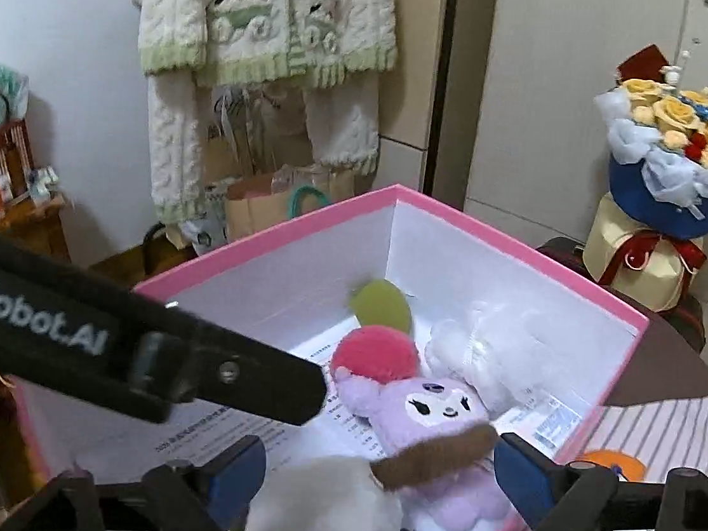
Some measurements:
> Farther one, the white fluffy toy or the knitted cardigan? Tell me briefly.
Looks like the knitted cardigan.
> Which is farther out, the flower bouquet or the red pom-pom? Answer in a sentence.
The flower bouquet lies farther out.
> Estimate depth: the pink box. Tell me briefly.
About 0.279 m from the camera.
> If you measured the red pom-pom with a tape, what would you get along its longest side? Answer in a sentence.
I'd say 0.053 m.
